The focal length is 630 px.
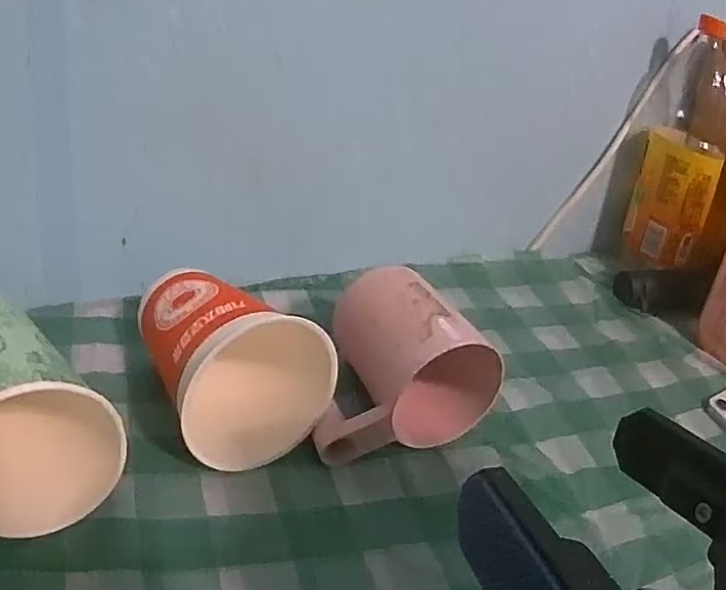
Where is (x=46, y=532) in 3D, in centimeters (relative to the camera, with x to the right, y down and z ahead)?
(-14.4, 11.6, 25.6)

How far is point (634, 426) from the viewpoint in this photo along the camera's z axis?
0.159 m

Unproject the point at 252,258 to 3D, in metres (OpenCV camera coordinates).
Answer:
(-0.084, -0.028, 0.471)

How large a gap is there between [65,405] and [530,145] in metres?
0.442

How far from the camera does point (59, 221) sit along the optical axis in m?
0.383

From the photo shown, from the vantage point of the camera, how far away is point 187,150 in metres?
0.401

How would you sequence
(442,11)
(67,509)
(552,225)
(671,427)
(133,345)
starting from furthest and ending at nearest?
(552,225), (442,11), (133,345), (67,509), (671,427)

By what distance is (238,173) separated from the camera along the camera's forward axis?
429 mm

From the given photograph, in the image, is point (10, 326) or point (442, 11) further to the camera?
point (442, 11)

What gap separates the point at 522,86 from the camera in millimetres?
506

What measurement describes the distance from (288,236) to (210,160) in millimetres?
92

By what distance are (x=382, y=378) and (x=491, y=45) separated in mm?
287

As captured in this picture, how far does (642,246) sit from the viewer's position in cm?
60.0

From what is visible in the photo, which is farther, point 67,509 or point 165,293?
point 165,293

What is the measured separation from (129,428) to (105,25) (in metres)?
0.243

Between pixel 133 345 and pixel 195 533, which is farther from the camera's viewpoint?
pixel 133 345

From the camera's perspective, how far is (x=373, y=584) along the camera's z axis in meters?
0.281

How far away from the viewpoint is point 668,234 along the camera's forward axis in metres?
0.578

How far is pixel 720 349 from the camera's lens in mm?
503

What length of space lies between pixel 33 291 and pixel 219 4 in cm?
23.8

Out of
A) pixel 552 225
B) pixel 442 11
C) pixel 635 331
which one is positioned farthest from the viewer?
pixel 552 225

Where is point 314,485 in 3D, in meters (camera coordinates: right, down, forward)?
(-0.023, 0.101, 0.327)
